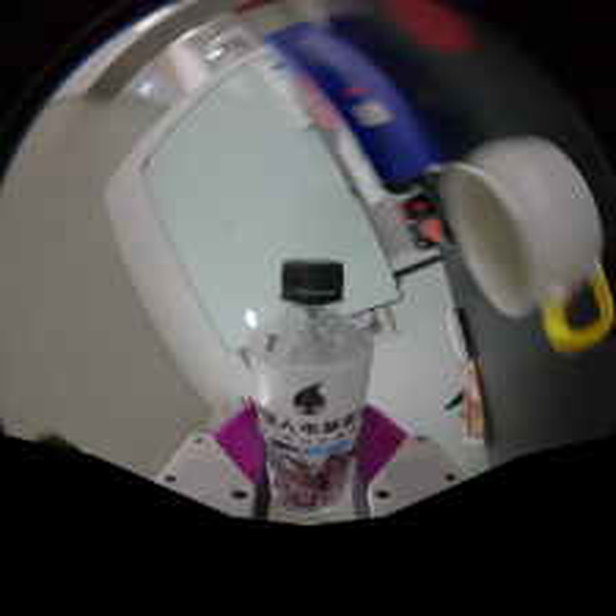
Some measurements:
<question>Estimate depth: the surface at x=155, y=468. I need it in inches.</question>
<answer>~46.4in</answer>
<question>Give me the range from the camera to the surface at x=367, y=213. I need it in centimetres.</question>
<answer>~76.8cm</answer>
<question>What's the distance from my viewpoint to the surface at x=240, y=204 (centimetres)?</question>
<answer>~88.5cm</answer>
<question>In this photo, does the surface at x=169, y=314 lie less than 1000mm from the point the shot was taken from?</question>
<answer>no</answer>
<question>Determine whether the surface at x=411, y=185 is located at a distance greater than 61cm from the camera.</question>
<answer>no</answer>
